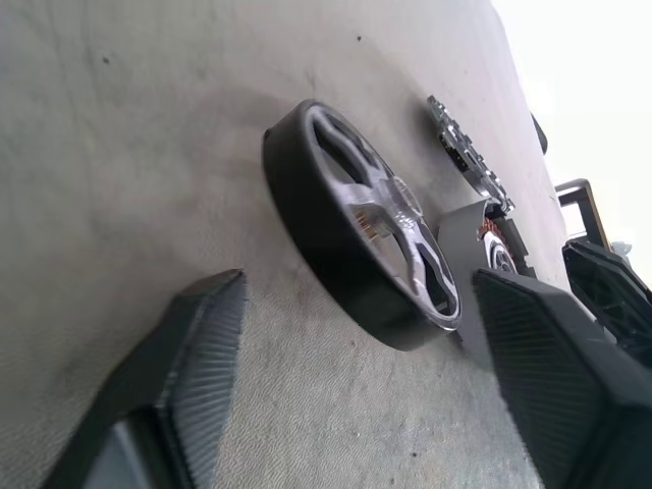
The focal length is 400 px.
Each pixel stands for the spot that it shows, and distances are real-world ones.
Straight-line distance, pixel column 125, row 125 to pixel column 7, row 349: 2 inches.
Straight-line distance, pixel column 187, row 173 to pixel column 43, row 388: 2 inches.
Looking at pixel column 187, row 173 and pixel column 43, row 388, the camera sits closer to pixel column 43, row 388.
Seen from the camera, pixel column 227, row 146 lies at a depth of 5 inches.
